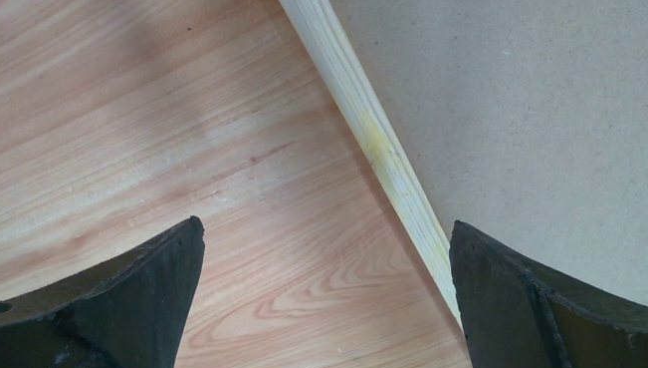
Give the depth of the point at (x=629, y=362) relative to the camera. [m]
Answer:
0.061
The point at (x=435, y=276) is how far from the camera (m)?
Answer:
0.224
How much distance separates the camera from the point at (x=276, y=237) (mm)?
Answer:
211
